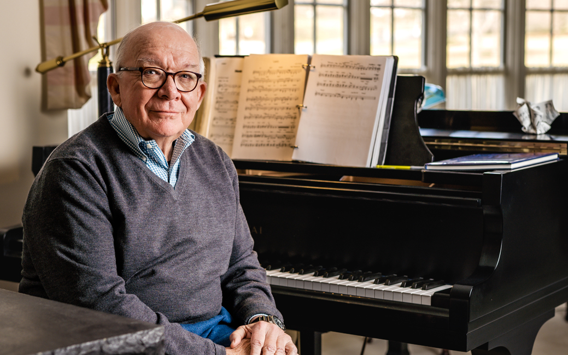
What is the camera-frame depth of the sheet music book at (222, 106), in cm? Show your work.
Edges: (242, 57), (229, 156)
True size across the line of sight ≈ 37.9 cm
Size in the image = √((242 - 229)² + (156 - 57)²) = 100 px
Focal length ≈ 630 px
Distance from the camera = focal length × true size / size in the image = 630 × 37.9 / 100 = 238.8 cm
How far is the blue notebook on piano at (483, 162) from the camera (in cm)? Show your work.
Edges: (427, 163), (553, 159)
True size across the line of sight ≈ 37.3 cm
Size in the image = √((553 - 427)² + (163 - 159)²) = 126 px
Distance from the camera = focal length × true size / size in the image = 630 × 37.3 / 126 = 186.5 cm
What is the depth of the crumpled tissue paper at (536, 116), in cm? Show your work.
Edges: (513, 113), (559, 114)
True size across the line of sight ≈ 19.3 cm
Size in the image = √((559 - 513)² + (114 - 113)²) = 46 px
Distance from the camera = focal length × true size / size in the image = 630 × 19.3 / 46 = 264.3 cm
